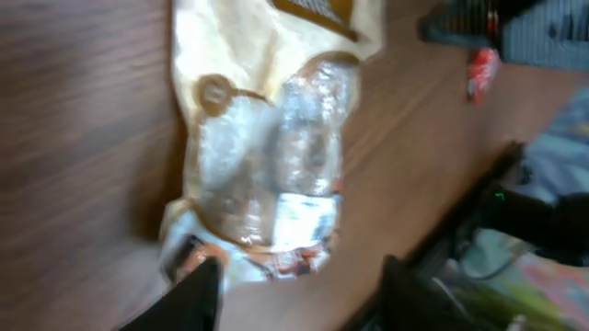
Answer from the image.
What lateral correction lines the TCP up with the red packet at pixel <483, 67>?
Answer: Right: 22.2 cm.
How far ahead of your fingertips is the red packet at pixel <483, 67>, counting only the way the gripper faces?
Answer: 29.6 cm.
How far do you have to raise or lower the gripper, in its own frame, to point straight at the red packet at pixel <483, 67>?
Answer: Up: 2.3 cm.
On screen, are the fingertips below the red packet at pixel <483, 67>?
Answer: Yes.
